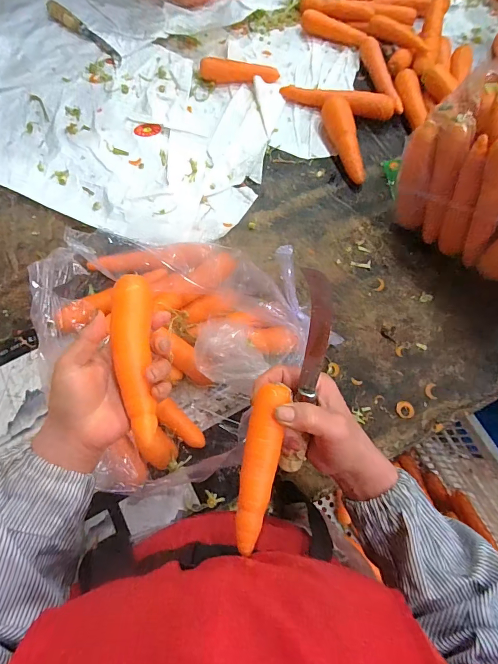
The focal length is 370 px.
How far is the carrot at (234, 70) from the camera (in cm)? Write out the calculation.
Edges: (199, 68), (279, 78)
Real size: about 14.8 cm
Apparent size = sqrt((279 - 199)^2 + (78 - 68)^2) = 81 px
Distance = focal length * real size / apparent size = 370 * 14.8 / 81 = 67.6 cm
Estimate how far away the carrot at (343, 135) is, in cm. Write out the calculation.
Edges: (334, 95), (354, 184)
Real size: about 15.6 cm
Apparent size = sqrt((354 - 334)^2 + (184 - 95)^2) = 91 px
Distance = focal length * real size / apparent size = 370 * 15.6 / 91 = 63.4 cm
